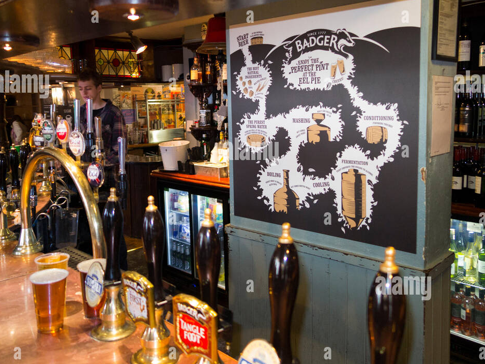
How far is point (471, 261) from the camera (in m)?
3.289
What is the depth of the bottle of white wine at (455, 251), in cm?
336.7
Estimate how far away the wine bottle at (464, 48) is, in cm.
329.3
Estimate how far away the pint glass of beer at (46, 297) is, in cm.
118.5
